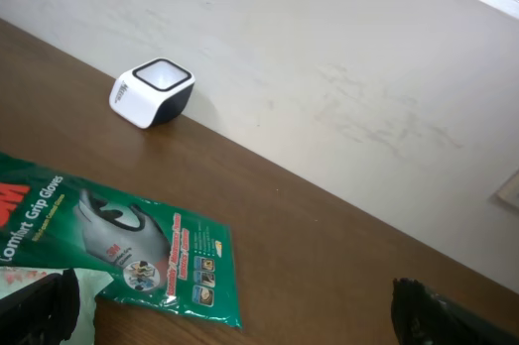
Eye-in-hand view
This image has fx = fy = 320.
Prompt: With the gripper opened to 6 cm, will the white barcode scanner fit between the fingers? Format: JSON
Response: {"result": false}

